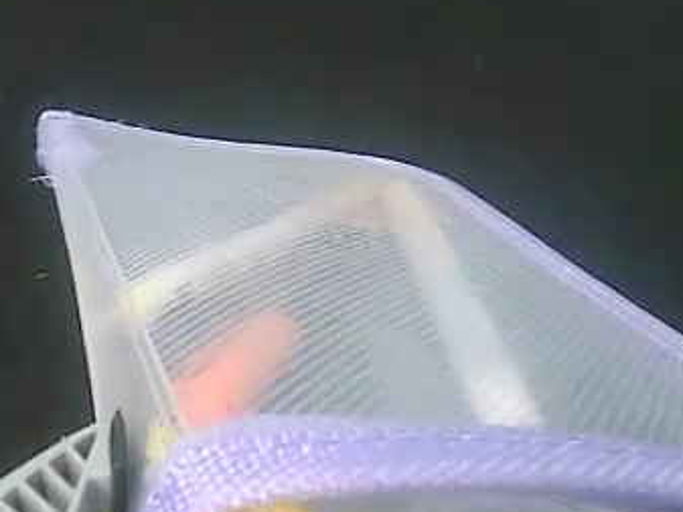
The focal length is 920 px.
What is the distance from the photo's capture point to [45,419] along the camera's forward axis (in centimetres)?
24.3

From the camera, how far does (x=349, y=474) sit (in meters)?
0.115

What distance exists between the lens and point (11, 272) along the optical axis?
0.261m

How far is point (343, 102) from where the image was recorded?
1.034 feet

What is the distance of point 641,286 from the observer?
0.995 ft

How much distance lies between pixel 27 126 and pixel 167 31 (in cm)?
6.1

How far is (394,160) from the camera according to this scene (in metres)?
0.306

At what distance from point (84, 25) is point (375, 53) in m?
0.101

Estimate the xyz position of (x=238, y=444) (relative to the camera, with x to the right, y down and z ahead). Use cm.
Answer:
(-1.3, 2.4, 11.6)

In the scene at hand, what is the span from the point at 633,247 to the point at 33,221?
18.9cm

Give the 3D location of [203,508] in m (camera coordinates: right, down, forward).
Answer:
(-0.017, 0.031, 0.109)

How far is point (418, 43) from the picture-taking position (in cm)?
33.3

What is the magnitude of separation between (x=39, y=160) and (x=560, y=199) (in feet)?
0.551

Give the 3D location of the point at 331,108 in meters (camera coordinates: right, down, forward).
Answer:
(-0.004, -0.049, 0.313)

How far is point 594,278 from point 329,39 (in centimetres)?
12.0

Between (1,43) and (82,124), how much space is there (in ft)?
0.148

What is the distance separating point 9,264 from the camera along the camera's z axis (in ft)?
0.861

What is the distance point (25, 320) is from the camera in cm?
25.5
